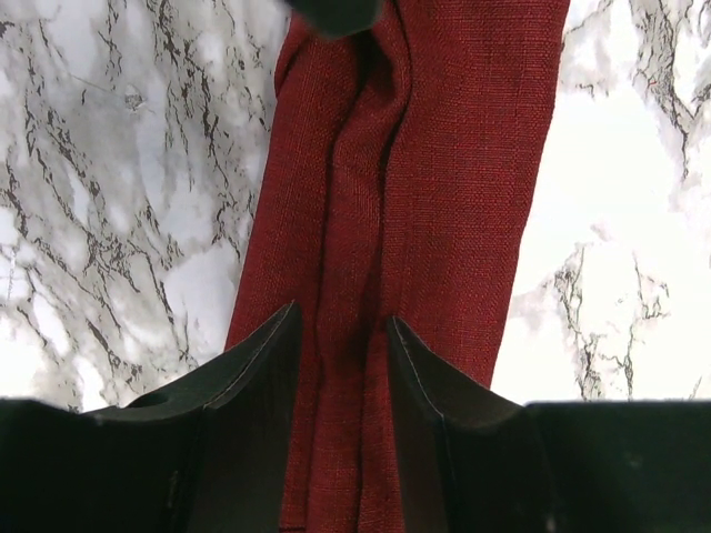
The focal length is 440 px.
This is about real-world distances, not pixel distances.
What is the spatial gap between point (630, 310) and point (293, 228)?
6.04 inches

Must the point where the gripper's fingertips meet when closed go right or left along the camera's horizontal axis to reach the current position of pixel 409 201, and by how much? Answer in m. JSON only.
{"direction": "right", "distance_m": 0.024}

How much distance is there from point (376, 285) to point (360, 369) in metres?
0.032

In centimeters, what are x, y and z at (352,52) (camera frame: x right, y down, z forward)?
(-0.2, -7.2, 14.2)

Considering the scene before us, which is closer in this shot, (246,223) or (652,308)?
(246,223)

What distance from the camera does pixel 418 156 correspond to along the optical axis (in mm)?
149

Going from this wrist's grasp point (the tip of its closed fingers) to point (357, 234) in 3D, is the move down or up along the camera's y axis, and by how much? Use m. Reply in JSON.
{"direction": "up", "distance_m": 0.031}

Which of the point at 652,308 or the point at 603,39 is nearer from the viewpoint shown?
the point at 603,39

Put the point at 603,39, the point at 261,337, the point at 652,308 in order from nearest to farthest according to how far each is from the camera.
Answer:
1. the point at 261,337
2. the point at 603,39
3. the point at 652,308

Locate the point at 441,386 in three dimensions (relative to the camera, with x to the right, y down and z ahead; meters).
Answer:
(0.016, 0.023, 0.085)

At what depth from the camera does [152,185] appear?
153mm

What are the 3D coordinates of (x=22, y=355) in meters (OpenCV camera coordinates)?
(-0.124, 0.031, 0.159)

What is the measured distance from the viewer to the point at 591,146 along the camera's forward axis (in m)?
0.173

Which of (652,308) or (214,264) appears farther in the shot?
(652,308)

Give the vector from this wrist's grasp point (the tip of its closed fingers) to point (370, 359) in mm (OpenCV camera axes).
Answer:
(11, 13, 10)

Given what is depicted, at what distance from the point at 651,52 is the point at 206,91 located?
0.556 ft

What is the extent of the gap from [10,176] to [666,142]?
0.248m

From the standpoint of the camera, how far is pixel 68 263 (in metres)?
0.155

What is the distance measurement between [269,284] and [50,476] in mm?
118

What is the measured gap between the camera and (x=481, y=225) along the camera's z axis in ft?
0.520

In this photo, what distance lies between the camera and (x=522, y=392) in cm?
19.4

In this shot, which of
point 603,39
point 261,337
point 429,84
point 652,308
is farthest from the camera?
point 652,308

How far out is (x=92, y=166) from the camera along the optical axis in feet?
0.488

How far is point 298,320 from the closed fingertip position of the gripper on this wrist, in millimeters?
14

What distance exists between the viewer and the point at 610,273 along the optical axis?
187mm

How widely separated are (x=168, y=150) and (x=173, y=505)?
126 millimetres

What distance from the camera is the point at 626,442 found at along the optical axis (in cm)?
3.2
